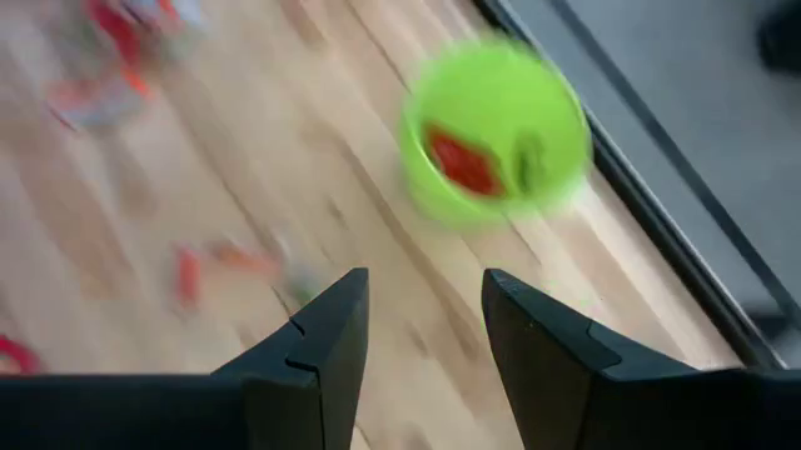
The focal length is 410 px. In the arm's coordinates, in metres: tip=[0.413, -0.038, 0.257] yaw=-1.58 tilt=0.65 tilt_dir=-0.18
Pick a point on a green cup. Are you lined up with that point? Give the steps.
Green cup: pixel (493, 98)
Spot straight below the gripper: (370, 323)
Error right in the image ≈ 0.106 m
Error up in the image ≈ 0.203 m
Image right, in the arm's axes = (cos(yaw), sin(yaw)) = (cos(-1.58), sin(-1.58)) = (-0.009, -1.000)
Image up, in the arm's axes = (-sin(yaw), cos(yaw)) = (1.000, -0.009)
Move = error right × image right + error up × image up = 0.106 × (-0.009, -1.000) + 0.203 × (1.000, -0.009) = (0.202, -0.108) m
New position = tip + move = (0.413, -0.038) + (0.202, -0.108) = (0.615, -0.146) m
Distance to move = √(0.202² + (-0.108)²) = 0.229 m
Lined up (within 0.02 m)? 0.229 ≥ 0.02, so no
